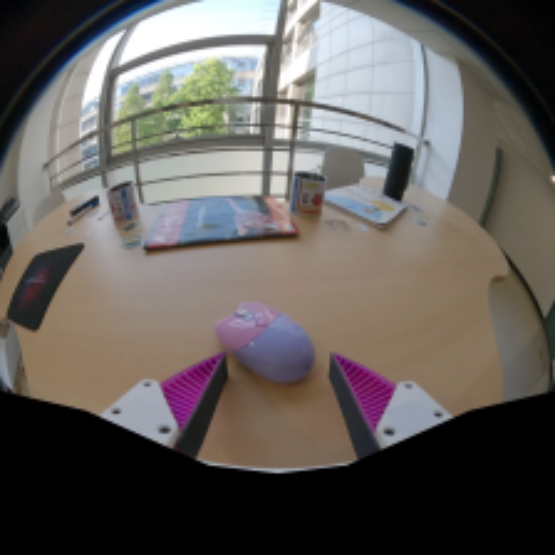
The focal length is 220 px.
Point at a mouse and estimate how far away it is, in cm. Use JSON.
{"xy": [263, 340], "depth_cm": 17.9}
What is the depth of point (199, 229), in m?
0.372
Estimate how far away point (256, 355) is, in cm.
17.5
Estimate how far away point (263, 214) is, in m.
0.433
